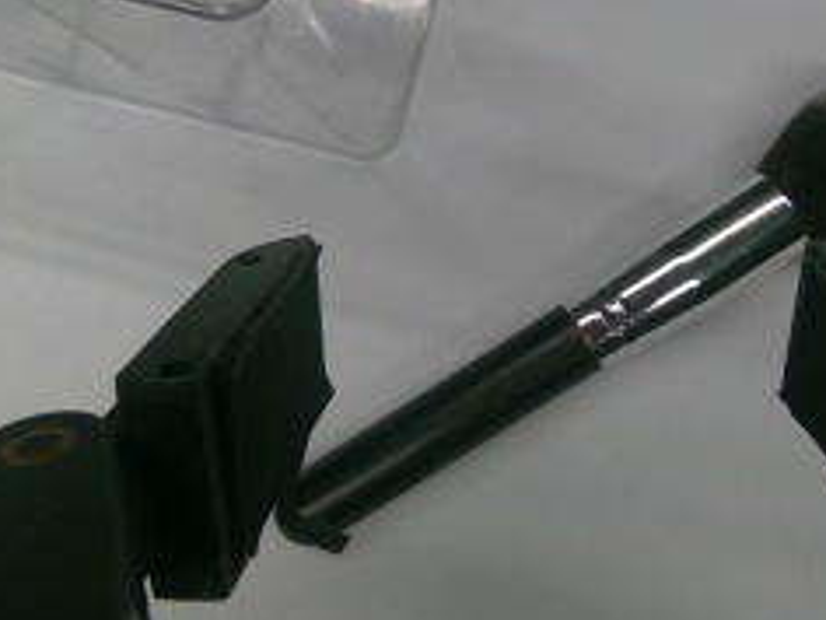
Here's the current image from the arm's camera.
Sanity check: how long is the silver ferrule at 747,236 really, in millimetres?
Somewhere around 50 millimetres.

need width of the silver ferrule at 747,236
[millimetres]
About 16 millimetres.

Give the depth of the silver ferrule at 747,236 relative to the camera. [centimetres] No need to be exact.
The camera is 16 centimetres from the silver ferrule at 747,236.

